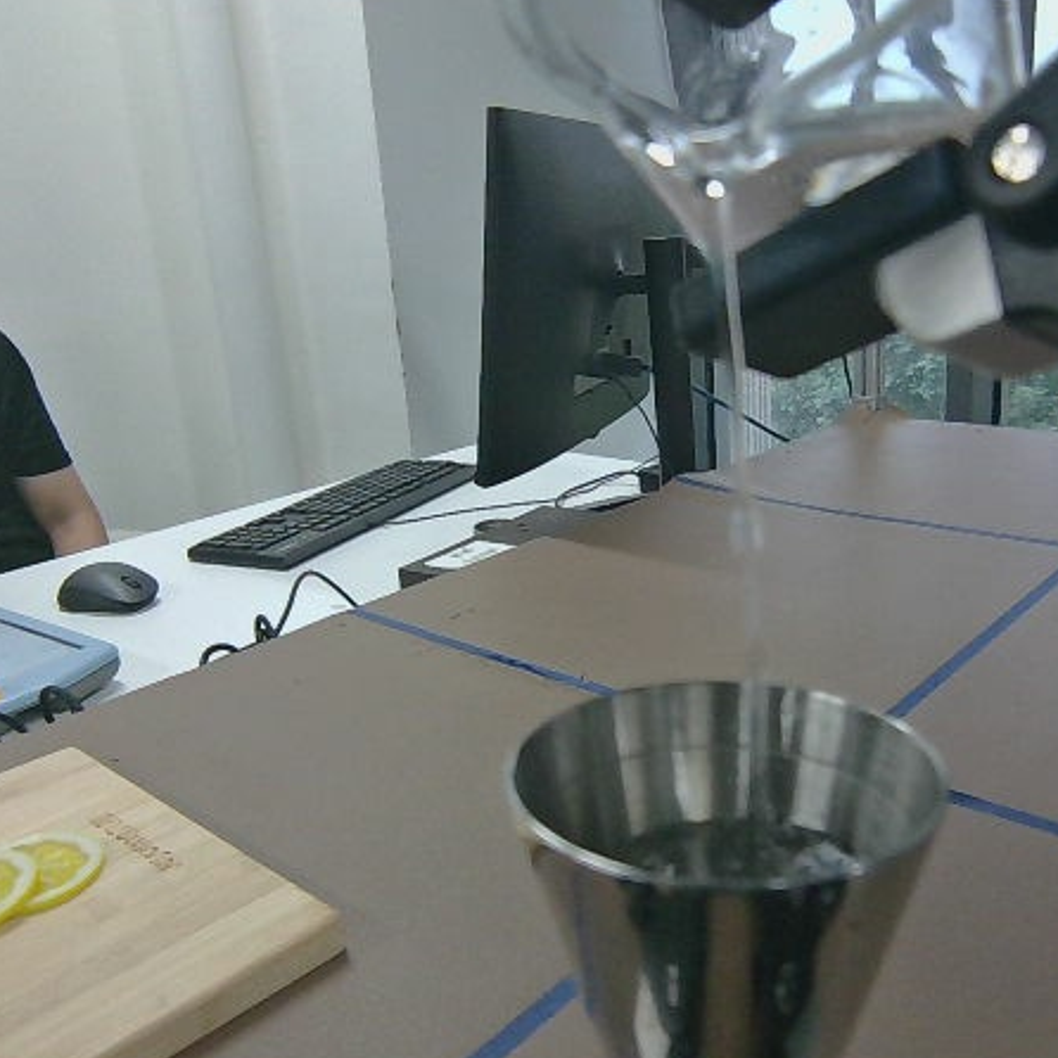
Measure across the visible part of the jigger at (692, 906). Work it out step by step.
Actual size ~ 3.7 cm
Edge pixels: (551, 906), (904, 906)
Size in the image = 904 - 551 = 353 px
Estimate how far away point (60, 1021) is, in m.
0.378
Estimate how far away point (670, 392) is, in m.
1.185
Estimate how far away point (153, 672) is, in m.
0.975
